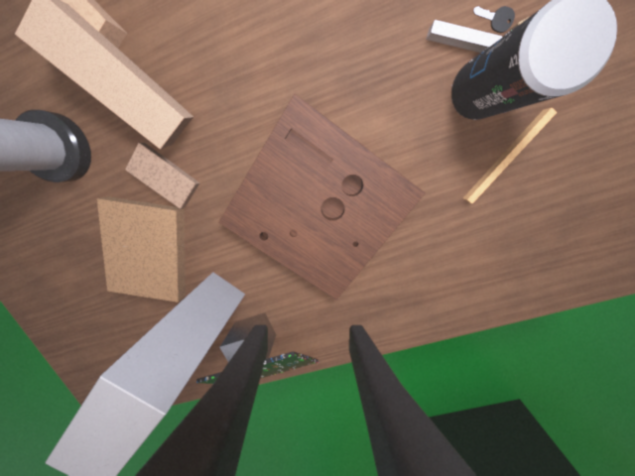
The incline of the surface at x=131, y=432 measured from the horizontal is 0 deg.
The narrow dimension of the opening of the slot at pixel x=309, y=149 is 1.5 centimetres.
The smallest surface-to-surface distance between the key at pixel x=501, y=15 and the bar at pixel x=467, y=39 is 1.1 centimetres.
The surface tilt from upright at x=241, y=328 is 0 deg.
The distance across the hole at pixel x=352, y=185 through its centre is 2.7 centimetres.
